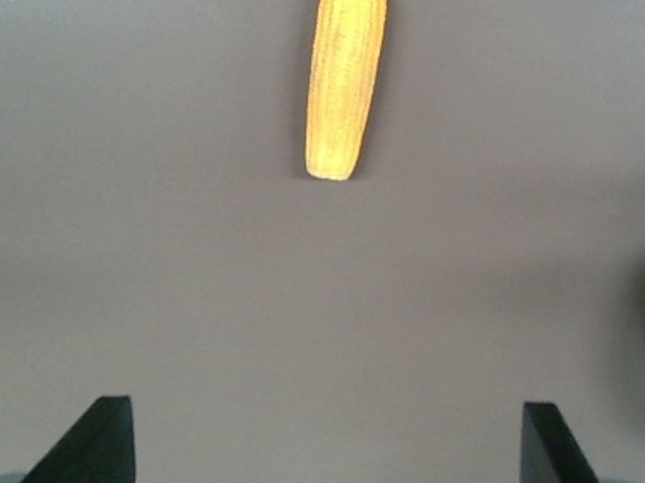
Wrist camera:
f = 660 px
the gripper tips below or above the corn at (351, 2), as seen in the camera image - below
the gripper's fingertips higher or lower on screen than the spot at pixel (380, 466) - higher
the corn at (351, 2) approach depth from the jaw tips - 34.0 centimeters
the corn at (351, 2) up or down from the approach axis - up
